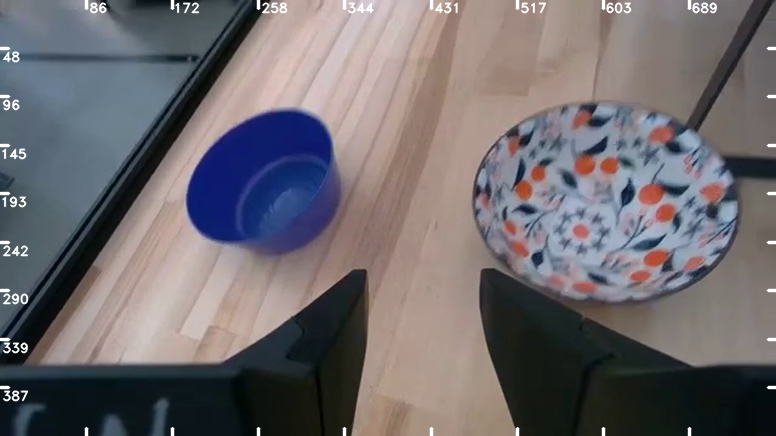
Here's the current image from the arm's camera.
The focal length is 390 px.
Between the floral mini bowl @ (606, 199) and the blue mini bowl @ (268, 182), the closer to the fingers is the floral mini bowl.
